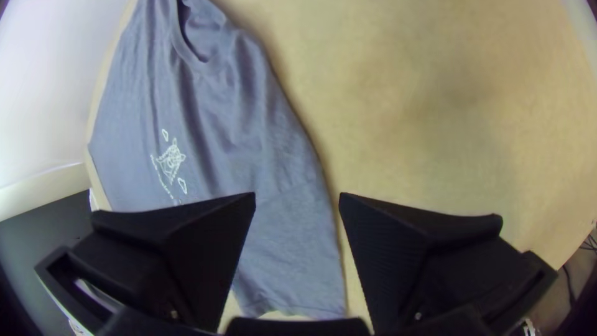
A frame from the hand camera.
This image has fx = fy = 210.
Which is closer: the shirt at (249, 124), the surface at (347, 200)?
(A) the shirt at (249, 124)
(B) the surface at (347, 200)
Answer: (B) the surface at (347, 200)
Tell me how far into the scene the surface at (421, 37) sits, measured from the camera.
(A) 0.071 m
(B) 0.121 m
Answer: (B) 0.121 m
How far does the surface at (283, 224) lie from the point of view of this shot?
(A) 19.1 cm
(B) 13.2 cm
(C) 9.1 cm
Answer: (A) 19.1 cm
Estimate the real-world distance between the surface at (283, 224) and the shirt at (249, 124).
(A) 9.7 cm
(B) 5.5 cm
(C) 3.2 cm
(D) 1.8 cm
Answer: (A) 9.7 cm
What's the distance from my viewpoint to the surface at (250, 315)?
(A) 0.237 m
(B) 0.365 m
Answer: (A) 0.237 m
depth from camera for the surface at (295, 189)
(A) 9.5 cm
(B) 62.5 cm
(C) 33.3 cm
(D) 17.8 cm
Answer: (D) 17.8 cm
